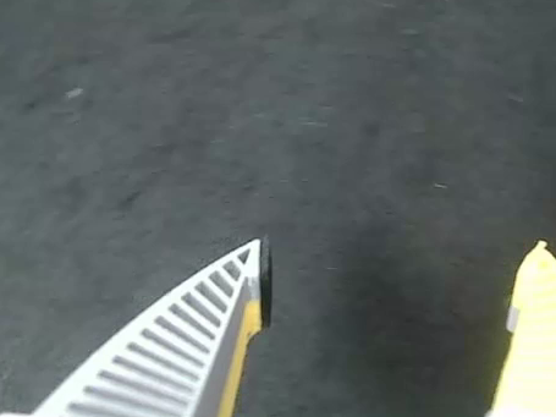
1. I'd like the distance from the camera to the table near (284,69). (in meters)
Around 0.170 m.
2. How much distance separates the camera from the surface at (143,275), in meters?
The camera is 0.168 m from the surface at (143,275).
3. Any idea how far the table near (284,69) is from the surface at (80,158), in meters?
They're about 0.068 m apart.
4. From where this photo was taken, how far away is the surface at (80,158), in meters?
It's 0.170 m away.
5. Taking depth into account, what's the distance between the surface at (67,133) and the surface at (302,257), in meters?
Approximately 0.081 m.
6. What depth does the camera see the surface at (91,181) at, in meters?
Around 0.170 m.
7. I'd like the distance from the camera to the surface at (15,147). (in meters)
Maybe 0.171 m.
